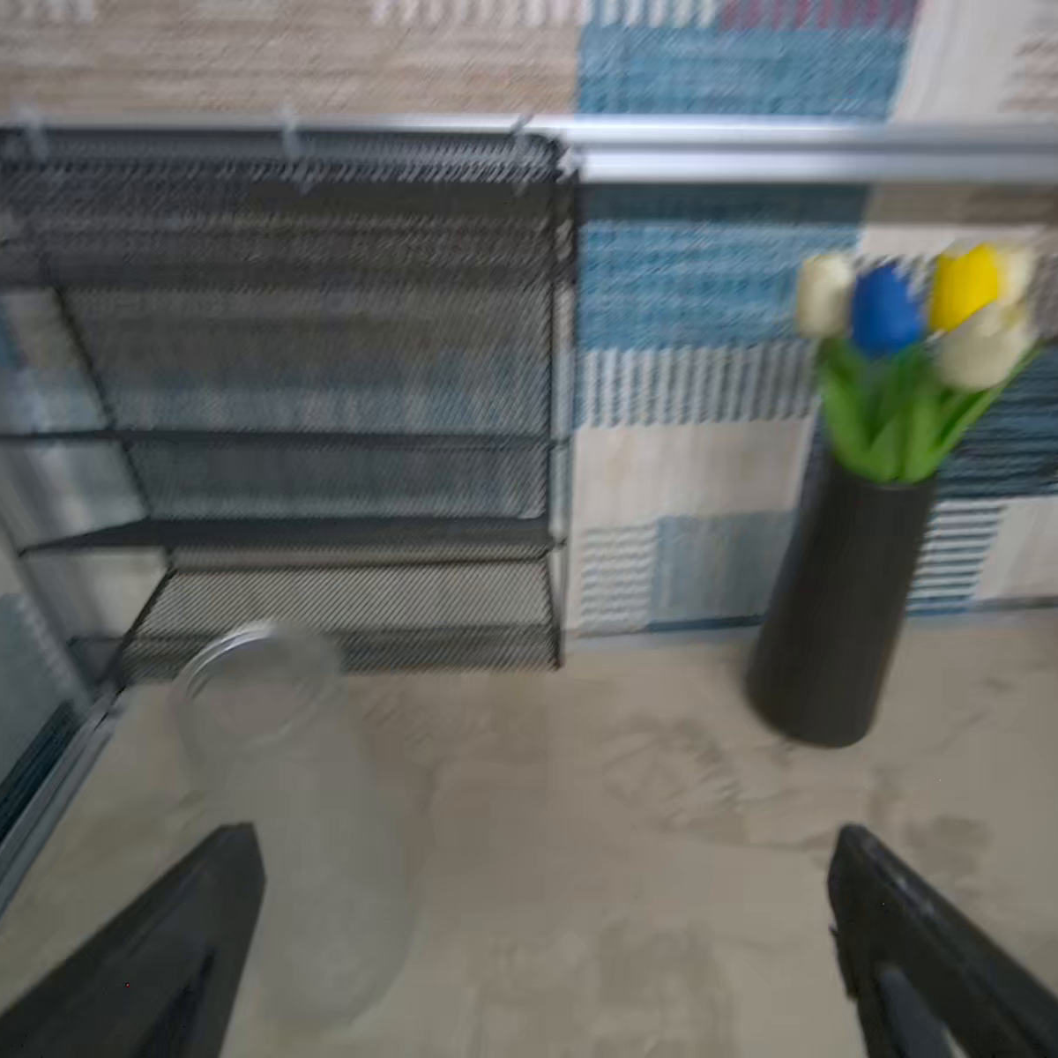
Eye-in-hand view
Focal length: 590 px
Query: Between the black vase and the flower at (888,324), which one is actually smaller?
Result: the flower
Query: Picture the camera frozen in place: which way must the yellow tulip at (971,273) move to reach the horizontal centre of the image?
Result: left
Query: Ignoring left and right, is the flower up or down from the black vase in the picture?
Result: up
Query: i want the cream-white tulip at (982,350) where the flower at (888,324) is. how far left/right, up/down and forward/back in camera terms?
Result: left by 1.3in, up by 0.7in and forward by 0.7in
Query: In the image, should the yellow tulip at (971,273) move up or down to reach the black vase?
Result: down
